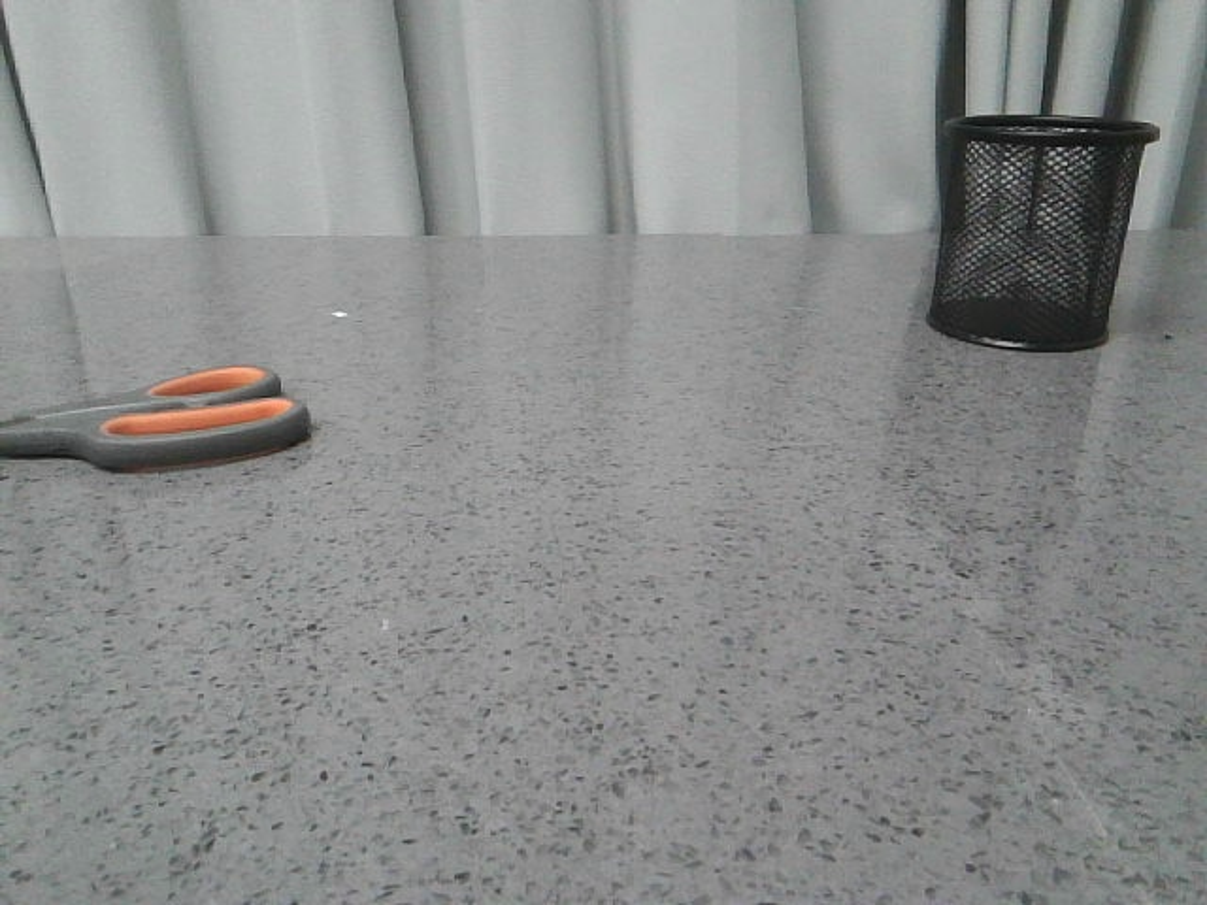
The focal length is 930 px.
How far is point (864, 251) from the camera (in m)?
0.71
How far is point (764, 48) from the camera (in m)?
0.62
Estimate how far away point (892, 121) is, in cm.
68.1
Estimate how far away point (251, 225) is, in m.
0.71
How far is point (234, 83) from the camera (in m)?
0.68
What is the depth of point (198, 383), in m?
0.37
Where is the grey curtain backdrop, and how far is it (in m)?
(323, 115), 0.640 m
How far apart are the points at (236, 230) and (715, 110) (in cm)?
37.2
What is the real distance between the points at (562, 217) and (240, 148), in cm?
25.0
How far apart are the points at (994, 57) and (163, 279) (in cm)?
61.7
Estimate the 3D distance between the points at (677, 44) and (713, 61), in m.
0.03
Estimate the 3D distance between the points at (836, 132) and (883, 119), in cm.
3.4
